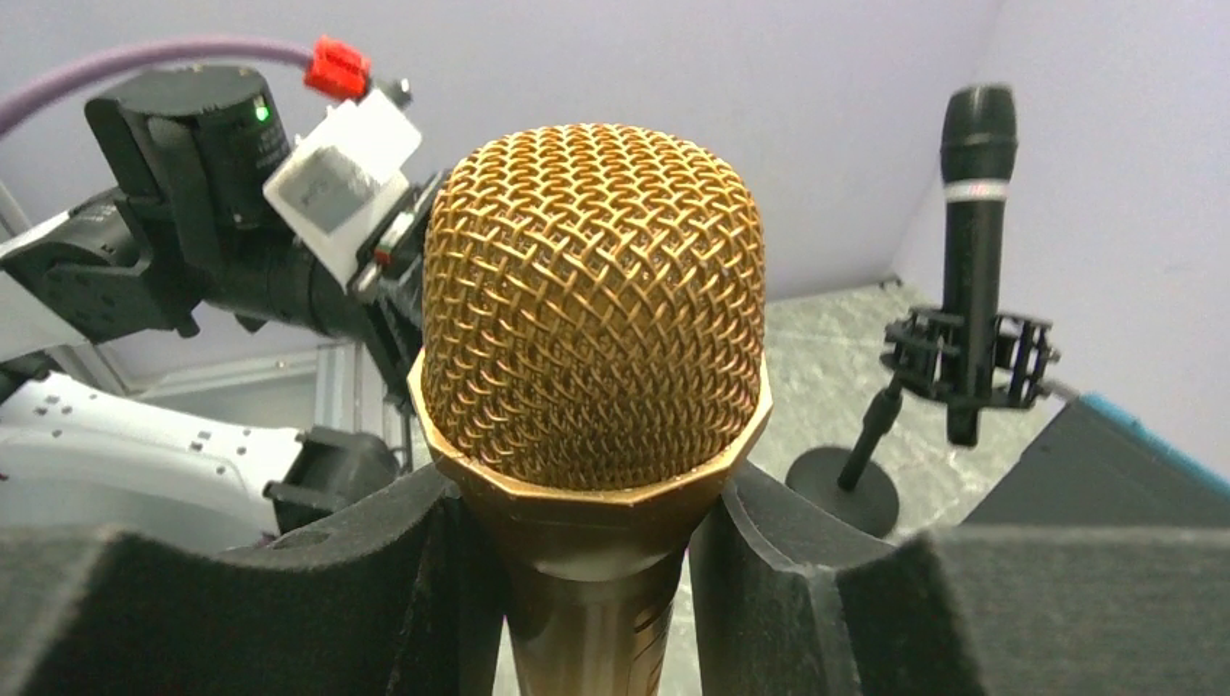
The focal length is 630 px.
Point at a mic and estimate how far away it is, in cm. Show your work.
Location: (979, 119)
Edge pixels: (977, 443), (979, 86)
Apparent span = √((979 − 977)² + (443 − 86)²) = 357 px
Actual span ≈ 23.1 cm
Distance = focal length × actual span ÷ apparent span = 630 × 23.1 ÷ 357 = 40.8 cm
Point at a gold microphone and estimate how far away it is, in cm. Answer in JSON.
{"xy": [591, 377], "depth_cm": 7.0}
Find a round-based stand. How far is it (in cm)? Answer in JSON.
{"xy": [865, 506], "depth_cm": 60.5}
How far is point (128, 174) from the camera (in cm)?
27.7
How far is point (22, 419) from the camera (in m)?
0.426
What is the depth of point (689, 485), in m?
0.078
